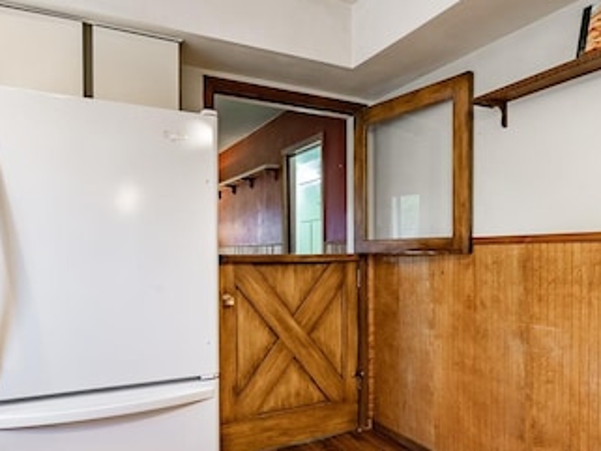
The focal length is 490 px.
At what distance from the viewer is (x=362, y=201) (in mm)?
3228

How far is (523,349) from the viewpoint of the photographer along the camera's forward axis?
2.11m

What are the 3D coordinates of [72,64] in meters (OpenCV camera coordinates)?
(-0.94, -0.66, 2.26)

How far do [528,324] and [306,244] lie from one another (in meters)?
1.89

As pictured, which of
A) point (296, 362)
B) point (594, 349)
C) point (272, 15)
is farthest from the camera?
point (296, 362)

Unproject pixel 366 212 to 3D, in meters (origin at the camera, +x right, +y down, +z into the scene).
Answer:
(0.45, -0.07, 3.21)

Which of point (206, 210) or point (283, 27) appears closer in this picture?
point (206, 210)

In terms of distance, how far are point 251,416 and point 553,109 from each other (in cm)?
235

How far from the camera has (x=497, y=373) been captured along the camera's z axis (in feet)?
7.39

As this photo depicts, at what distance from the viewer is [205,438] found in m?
1.91

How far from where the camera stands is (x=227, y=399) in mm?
2900

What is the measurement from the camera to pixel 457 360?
2509 millimetres

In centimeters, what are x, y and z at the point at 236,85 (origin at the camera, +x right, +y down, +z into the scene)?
(-35, -81, 302)

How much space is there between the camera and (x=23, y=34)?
2194 mm

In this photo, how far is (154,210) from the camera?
6.17ft

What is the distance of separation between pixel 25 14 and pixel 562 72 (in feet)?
7.20

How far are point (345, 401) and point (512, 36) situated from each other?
238cm

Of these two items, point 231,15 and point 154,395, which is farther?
point 231,15

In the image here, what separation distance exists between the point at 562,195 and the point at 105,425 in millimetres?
2027

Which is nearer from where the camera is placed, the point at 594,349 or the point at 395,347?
the point at 594,349

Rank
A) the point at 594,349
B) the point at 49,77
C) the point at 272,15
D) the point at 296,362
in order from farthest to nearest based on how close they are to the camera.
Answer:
the point at 296,362
the point at 272,15
the point at 49,77
the point at 594,349

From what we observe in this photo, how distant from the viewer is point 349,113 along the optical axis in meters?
3.38

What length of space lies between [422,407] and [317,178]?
1783mm
